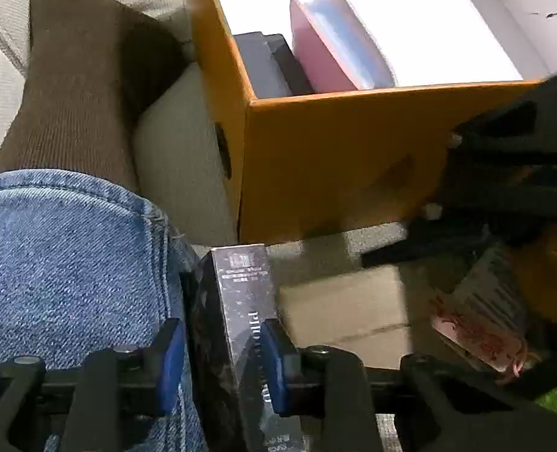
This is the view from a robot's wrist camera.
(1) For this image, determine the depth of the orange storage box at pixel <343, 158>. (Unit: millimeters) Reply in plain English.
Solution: The scene depth at the orange storage box at pixel <343, 158> is 166 mm.
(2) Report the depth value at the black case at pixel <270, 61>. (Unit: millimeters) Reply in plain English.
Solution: The camera sees the black case at pixel <270, 61> at a depth of 186 mm.
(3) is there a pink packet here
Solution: Yes
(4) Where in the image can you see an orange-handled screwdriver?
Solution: This photo doesn't show any orange-handled screwdriver.
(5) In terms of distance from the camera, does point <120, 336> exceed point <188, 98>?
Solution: No
